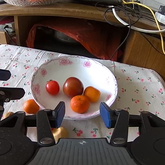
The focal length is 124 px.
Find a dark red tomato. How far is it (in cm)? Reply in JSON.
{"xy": [73, 87], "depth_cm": 22.8}
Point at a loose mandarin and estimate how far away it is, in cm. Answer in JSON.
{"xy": [31, 106], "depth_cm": 20.1}
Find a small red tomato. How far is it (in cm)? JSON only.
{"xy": [52, 87], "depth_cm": 23.7}
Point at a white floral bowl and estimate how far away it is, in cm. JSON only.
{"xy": [76, 65], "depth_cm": 31.4}
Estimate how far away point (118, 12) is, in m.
0.308
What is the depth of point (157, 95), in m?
0.274
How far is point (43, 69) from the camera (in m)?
0.275
